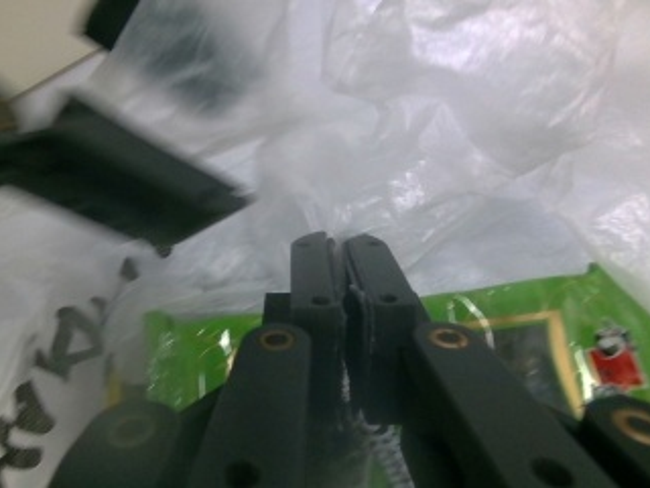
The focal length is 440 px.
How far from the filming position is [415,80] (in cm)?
17.8

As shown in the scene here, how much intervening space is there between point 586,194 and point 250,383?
0.145 m

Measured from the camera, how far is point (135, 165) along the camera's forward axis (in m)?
0.087

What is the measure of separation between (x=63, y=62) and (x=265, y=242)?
5.52 inches

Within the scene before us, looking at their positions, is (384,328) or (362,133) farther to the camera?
(362,133)

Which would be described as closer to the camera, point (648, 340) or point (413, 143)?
point (648, 340)

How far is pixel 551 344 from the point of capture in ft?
0.360

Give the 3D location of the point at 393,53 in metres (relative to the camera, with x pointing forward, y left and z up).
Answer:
(0.182, -0.027, 0.078)

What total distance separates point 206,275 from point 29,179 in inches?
2.44

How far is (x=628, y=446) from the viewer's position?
0.053 m

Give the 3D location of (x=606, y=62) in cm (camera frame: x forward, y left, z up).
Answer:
(18.3, -11.2, 7.3)

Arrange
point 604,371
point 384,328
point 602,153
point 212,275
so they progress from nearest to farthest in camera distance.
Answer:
1. point 384,328
2. point 604,371
3. point 212,275
4. point 602,153

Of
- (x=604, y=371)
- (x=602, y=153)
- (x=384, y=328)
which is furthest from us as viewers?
(x=602, y=153)

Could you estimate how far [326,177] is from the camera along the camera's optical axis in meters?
0.149

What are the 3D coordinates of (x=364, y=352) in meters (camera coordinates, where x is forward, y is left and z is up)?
(0.078, -0.007, -0.019)

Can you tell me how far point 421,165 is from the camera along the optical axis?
0.157 metres

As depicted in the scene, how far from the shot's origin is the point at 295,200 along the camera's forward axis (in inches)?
5.61

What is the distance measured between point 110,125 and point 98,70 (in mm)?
132

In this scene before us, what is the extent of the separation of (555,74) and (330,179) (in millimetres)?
104

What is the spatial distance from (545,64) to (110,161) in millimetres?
170

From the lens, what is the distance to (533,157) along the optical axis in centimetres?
16.4

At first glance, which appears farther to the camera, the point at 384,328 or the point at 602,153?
the point at 602,153

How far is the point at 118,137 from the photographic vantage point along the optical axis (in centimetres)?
8.6
